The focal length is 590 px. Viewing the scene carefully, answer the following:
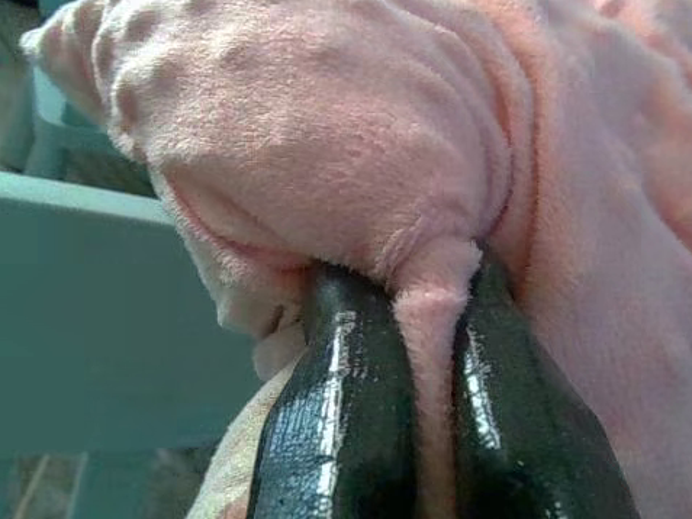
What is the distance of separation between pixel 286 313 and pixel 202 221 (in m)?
0.022

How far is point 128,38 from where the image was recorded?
11.4 centimetres

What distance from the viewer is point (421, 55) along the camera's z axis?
9.6 cm

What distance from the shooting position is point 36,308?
0.335 m

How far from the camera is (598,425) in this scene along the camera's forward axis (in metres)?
0.063

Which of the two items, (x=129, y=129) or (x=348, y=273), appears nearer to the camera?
(x=348, y=273)

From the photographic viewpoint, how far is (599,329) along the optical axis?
9.5cm

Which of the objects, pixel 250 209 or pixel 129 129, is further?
pixel 129 129

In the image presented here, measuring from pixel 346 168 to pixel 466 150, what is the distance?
0.021 metres

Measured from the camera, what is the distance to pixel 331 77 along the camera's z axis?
0.289ft

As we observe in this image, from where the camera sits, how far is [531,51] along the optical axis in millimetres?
113

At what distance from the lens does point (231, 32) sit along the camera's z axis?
9.9 centimetres

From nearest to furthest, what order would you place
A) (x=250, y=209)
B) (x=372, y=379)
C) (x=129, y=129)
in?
(x=372, y=379)
(x=250, y=209)
(x=129, y=129)

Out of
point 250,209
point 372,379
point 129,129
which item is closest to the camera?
point 372,379

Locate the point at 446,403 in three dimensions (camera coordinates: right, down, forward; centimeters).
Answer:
(1.1, 1.6, 6.7)

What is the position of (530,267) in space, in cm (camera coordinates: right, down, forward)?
(3.0, 0.1, 9.4)

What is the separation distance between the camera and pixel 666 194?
118 mm

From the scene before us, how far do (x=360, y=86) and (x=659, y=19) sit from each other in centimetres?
11.4

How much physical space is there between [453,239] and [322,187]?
1.9 centimetres

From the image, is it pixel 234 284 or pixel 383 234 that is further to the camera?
pixel 234 284

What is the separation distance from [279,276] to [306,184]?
0.020 meters

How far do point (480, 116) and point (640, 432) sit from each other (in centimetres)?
5.7

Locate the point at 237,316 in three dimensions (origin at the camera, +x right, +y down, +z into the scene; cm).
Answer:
(-2.0, 1.1, 11.0)
